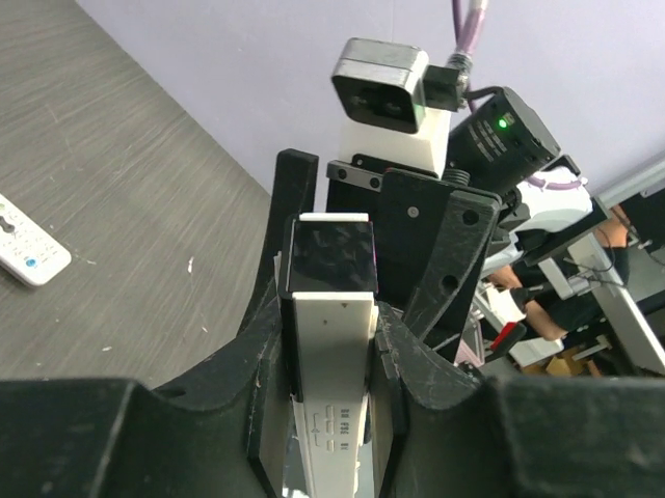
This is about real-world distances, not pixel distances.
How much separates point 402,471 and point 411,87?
173mm

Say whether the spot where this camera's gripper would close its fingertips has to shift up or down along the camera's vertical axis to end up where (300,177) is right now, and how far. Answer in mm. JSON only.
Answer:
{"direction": "up", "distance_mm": 57}

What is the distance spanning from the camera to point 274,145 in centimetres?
79.7

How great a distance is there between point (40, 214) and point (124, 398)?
50.0 centimetres

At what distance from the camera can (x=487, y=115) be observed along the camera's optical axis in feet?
0.892

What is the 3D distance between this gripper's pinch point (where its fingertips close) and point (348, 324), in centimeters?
3.7

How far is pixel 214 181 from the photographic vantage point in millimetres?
715

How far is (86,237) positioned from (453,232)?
0.415 metres

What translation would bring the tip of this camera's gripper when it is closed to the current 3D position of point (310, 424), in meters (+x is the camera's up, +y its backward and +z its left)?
(-0.040, 0.000, 0.005)

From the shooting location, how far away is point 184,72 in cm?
73.8

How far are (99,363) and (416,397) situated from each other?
1.395 feet

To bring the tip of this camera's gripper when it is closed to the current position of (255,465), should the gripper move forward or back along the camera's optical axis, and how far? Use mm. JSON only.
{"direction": "back", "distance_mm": 74}

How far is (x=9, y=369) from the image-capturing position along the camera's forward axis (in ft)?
1.167

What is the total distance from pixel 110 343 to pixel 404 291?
32.2cm

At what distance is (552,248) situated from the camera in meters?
0.551

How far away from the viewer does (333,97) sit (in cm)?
75.1

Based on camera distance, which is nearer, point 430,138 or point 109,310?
point 430,138

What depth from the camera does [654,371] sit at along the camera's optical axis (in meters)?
0.919

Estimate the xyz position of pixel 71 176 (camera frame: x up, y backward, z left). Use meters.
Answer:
(0.081, -0.504, 0.294)

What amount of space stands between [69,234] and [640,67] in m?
0.830

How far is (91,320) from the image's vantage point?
0.432 m

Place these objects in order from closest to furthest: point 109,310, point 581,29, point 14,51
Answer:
1. point 109,310
2. point 14,51
3. point 581,29

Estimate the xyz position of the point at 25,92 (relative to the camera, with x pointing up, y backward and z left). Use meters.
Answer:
(0.181, -0.516, 0.354)

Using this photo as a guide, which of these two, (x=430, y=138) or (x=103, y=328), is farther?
(x=103, y=328)

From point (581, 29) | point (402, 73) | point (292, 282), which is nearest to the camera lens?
point (292, 282)

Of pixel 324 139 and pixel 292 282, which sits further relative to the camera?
pixel 324 139

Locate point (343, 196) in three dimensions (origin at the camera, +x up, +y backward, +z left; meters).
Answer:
(0.030, -0.259, -0.006)
